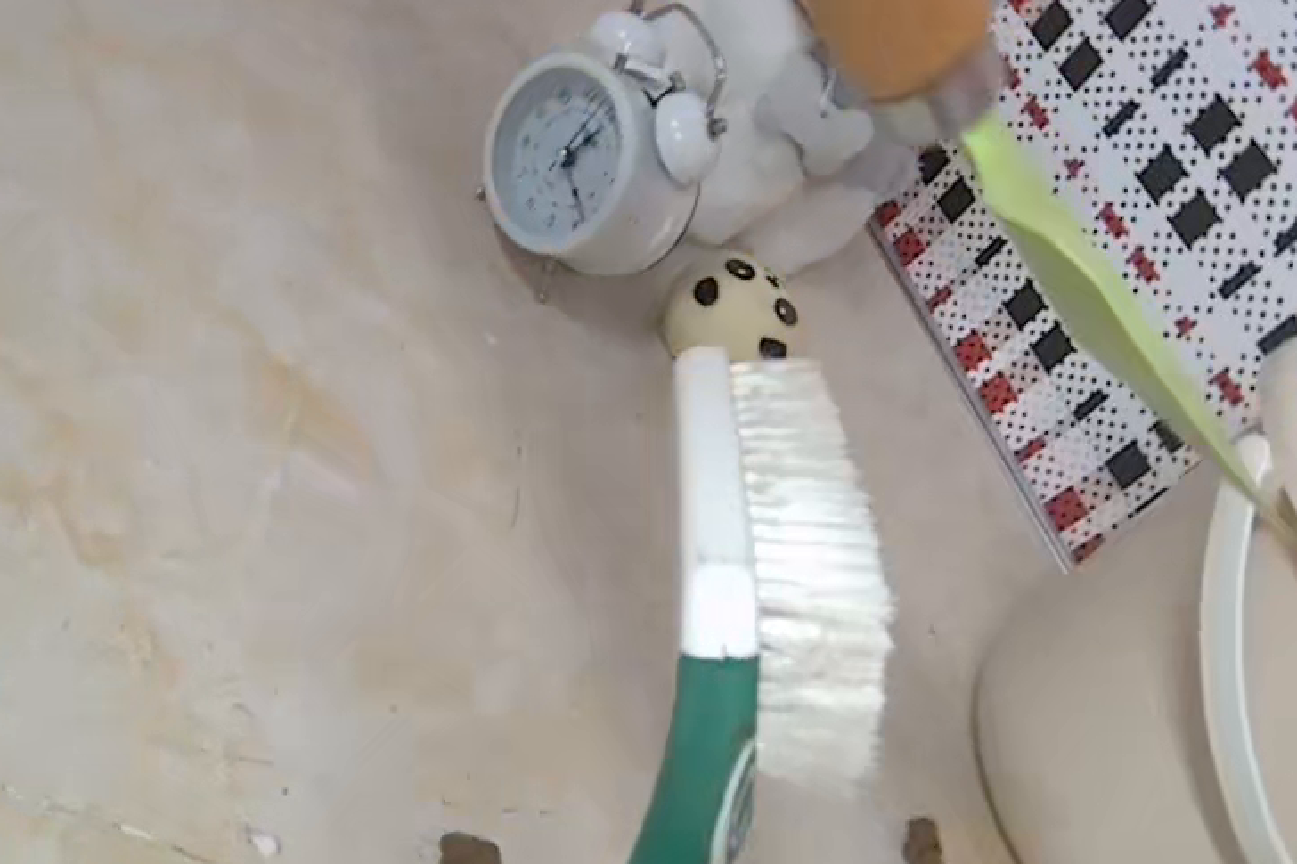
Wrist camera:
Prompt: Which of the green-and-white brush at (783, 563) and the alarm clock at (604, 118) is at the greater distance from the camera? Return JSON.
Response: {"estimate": "alarm clock"}

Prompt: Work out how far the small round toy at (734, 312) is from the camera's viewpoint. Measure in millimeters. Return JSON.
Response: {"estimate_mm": 519}

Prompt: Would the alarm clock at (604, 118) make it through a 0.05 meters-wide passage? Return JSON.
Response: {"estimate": false}

